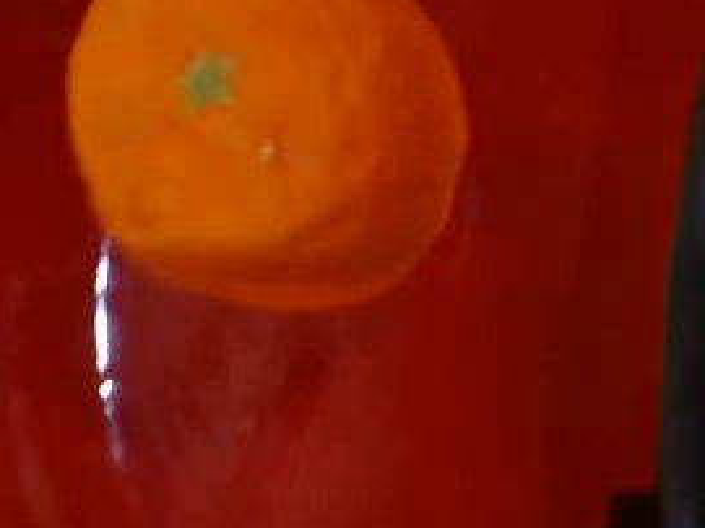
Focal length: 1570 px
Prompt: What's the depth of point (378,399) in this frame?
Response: Approximately 0.284 m

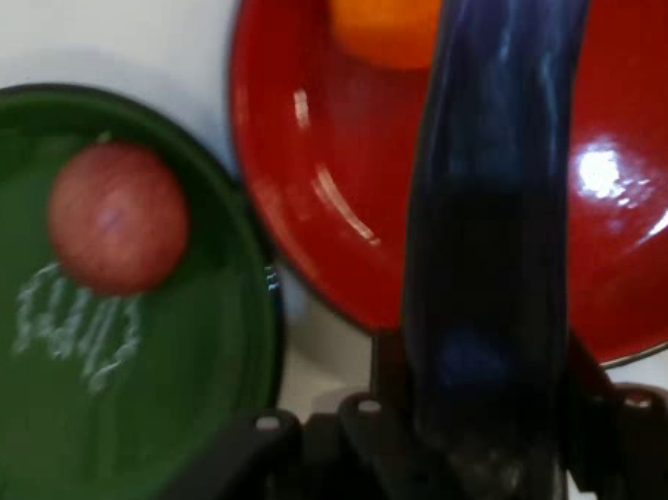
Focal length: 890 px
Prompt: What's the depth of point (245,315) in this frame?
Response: Approximately 0.395 m

